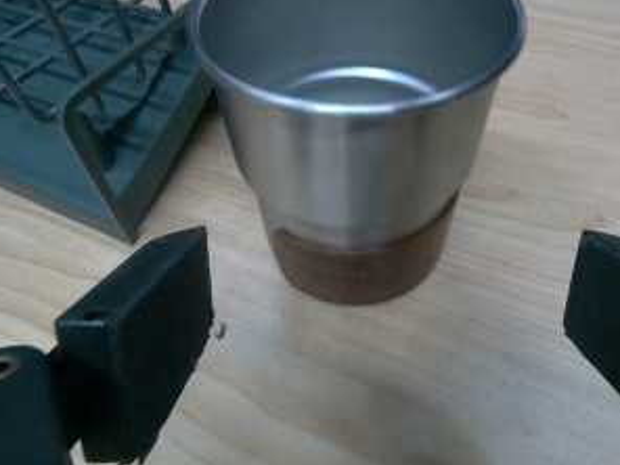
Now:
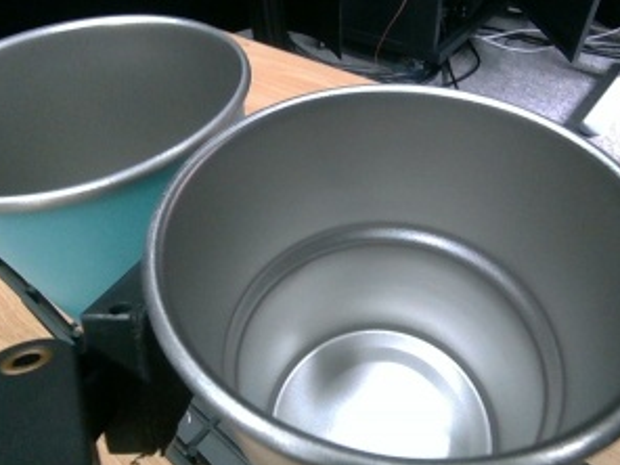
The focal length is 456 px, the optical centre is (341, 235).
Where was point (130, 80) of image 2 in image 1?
out of view
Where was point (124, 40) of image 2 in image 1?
out of view
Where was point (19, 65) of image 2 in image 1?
out of view
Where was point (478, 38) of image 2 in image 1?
out of view
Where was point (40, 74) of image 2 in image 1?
out of view
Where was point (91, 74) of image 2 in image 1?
out of view
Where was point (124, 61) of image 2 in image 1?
out of view
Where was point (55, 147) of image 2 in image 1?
out of view
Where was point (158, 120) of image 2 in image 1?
out of view
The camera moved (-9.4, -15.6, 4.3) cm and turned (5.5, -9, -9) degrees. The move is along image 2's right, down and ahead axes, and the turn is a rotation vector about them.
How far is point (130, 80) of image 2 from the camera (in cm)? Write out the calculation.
Same point in image 1: out of view, so can't triangulate
Depth by eye ~ 15.1 cm
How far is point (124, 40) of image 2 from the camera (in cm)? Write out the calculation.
Same point in image 1: out of view, so can't triangulate
Depth by eye ~ 14.4 cm
